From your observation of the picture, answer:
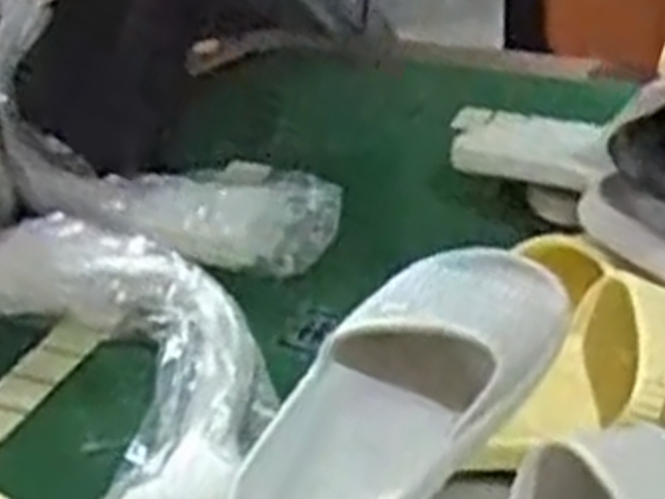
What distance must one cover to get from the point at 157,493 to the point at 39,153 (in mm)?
393

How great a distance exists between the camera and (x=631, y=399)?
2.358ft

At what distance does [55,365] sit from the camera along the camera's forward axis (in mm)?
866

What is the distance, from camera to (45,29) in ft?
3.677

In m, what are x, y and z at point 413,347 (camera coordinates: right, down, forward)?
(0.046, 0.056, 0.746)

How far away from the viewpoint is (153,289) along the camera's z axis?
0.863 m

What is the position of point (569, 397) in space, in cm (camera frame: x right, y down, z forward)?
(13.7, 8.6, 75.5)

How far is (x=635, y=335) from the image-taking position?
720 millimetres

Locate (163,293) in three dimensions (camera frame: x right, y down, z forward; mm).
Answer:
(-106, 28, 855)

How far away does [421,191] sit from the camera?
3.382 feet

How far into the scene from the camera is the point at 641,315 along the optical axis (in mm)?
724

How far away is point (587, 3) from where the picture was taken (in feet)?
7.174

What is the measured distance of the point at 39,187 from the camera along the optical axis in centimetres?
100.9
